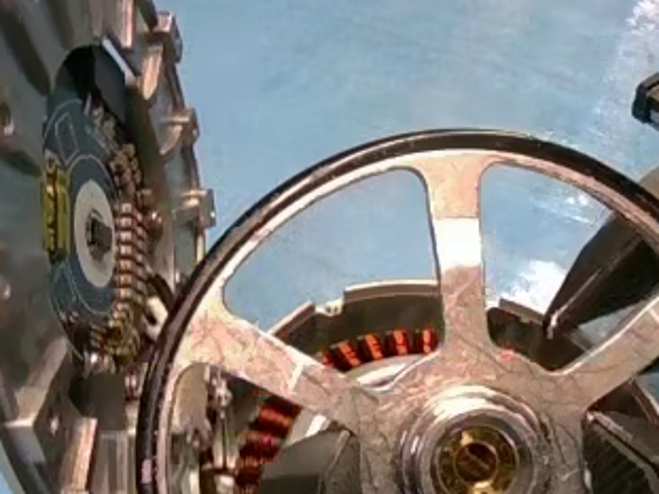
What's the camera depth reading for the spot at pixel (18, 230)?
A. 0.06 m
B. 0.10 m

B

Compared with the spot at pixel (299, 319), is the spot at pixel (484, 104) closer to the camera?
A. No
B. Yes

A

Can you tell me which is farther away, the spot at pixel (395, 77) or the spot at pixel (560, 484)?
A. the spot at pixel (560, 484)
B. the spot at pixel (395, 77)

B

I'd like to know which is nearer the camera: the spot at pixel (414, 32) or the spot at pixel (134, 30).
A. the spot at pixel (134, 30)
B. the spot at pixel (414, 32)

A

Can you measure the spot at pixel (18, 230) to the spot at pixel (395, 77)?
A. 0.52 m
B. 0.25 m

B

I want to know how far the spot at pixel (560, 484) is from the spot at pixel (134, 30).
A. 0.14 m
B. 0.10 m

B

In three-dimensional space, how far apart are the spot at pixel (414, 32) and the spot at pixel (299, 319)?
A. 0.14 m
B. 0.23 m
C. 0.08 m

B

